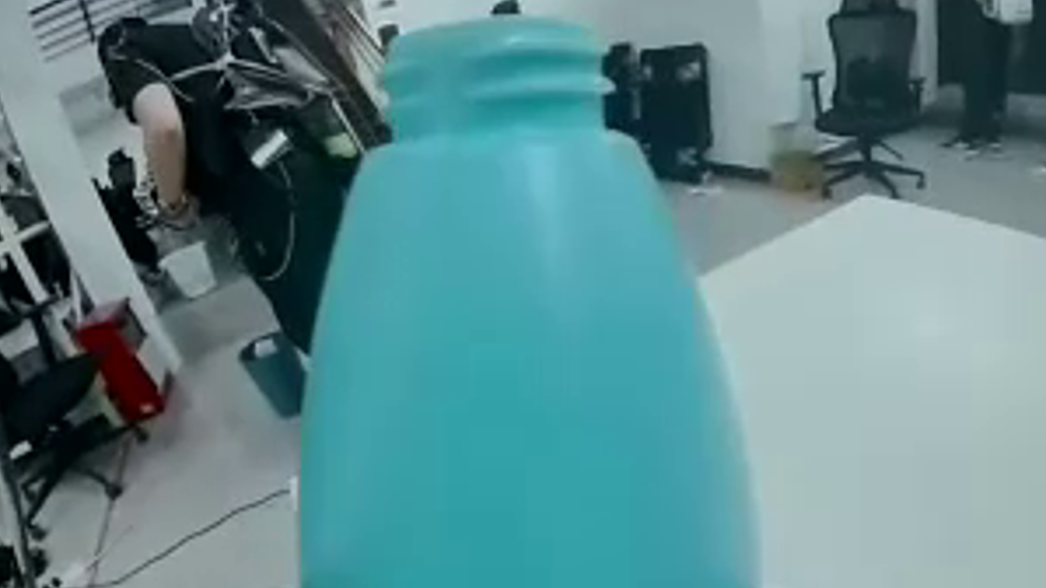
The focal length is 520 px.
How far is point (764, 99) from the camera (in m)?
3.06
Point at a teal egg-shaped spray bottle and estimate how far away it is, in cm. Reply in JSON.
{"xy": [529, 533], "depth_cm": 5.8}
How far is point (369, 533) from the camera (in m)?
0.06
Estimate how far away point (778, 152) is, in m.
3.17
